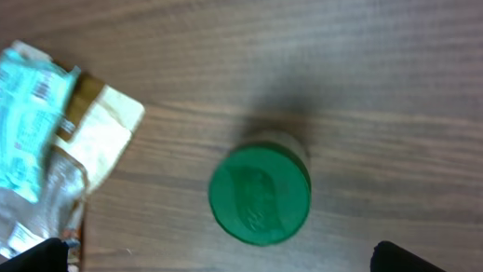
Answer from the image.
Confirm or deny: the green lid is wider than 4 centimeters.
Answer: Yes.
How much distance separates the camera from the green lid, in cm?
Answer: 18.7 centimeters.
